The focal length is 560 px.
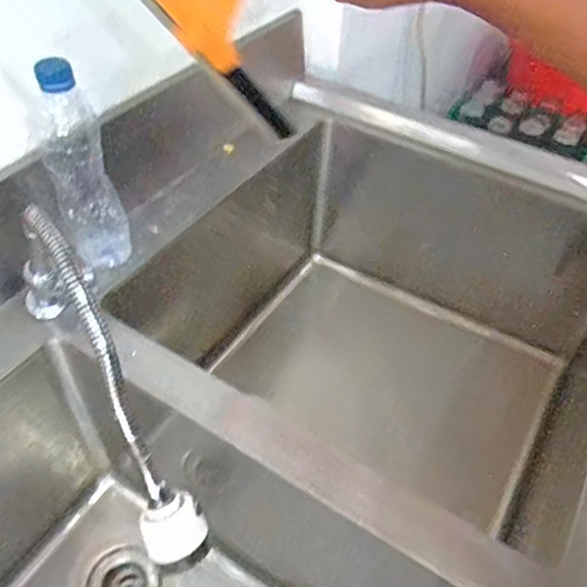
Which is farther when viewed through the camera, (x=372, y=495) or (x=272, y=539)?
(x=272, y=539)

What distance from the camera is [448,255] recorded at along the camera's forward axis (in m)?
0.972

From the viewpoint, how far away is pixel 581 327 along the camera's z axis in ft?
2.901

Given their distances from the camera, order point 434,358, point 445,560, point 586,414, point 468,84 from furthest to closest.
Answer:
point 468,84
point 434,358
point 586,414
point 445,560

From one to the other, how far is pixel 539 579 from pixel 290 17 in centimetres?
83.2

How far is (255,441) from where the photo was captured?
0.501 m

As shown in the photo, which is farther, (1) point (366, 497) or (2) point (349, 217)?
(2) point (349, 217)

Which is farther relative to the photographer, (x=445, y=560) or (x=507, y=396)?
(x=507, y=396)

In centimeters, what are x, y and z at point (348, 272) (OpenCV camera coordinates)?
(10.4, -4.1, 106.5)

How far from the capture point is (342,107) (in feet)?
3.003

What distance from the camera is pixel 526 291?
93.0 centimetres

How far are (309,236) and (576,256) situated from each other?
0.451 metres

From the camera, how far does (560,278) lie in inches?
34.51

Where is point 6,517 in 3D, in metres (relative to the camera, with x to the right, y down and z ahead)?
(-0.367, 0.286, 0.717)

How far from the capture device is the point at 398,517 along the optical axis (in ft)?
1.511

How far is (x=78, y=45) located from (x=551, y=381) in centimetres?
83.2

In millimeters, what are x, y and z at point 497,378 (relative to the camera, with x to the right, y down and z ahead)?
(346, 144, 952)

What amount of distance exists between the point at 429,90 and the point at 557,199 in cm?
89.8

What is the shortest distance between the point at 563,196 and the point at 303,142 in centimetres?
40.5

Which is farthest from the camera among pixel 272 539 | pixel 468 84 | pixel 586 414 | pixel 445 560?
pixel 468 84

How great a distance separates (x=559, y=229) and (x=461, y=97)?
85.3cm

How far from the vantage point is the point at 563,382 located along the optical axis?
2.984ft

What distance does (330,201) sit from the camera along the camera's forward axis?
3.293 feet
